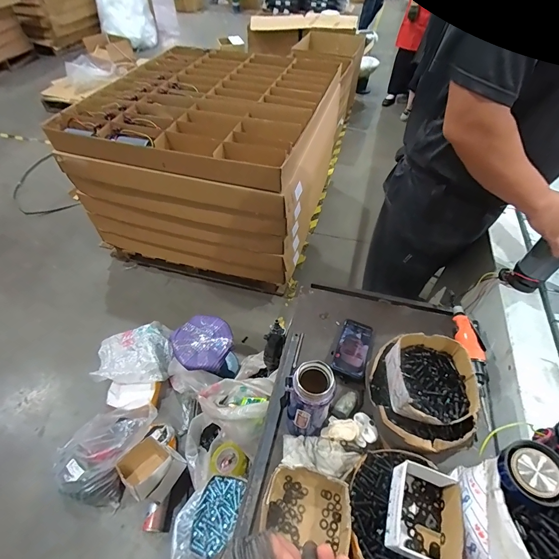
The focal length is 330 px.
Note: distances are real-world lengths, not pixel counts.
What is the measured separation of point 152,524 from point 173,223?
1202mm

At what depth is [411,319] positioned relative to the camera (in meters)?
0.869

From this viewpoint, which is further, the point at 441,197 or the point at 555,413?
the point at 441,197

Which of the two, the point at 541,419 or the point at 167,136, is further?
the point at 167,136

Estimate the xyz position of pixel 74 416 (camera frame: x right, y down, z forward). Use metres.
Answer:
(-0.829, 0.554, 1.318)

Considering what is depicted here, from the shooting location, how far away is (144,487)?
100.4 centimetres

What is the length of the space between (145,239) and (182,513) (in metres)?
1.246

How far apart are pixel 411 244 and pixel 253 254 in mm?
785

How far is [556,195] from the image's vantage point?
655 mm

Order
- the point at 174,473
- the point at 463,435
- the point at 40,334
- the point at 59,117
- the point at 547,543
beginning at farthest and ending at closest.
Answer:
the point at 40,334, the point at 59,117, the point at 174,473, the point at 463,435, the point at 547,543

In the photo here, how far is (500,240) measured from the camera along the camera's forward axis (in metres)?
0.994

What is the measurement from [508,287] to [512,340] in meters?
0.178

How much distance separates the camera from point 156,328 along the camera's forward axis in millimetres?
1495

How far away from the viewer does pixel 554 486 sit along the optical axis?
0.386 m

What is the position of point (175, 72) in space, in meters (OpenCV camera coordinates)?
(-0.556, -1.109, 1.750)

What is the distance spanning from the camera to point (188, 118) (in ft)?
4.603

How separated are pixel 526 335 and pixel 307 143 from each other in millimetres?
1081

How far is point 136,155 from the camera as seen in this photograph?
1374mm

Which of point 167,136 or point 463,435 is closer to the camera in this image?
point 463,435

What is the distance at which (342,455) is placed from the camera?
0.632 metres

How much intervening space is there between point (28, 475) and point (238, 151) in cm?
144.2

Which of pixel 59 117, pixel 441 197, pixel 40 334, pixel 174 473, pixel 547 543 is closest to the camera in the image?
pixel 547 543

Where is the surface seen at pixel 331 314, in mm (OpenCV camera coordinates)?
(143, 96, 890)
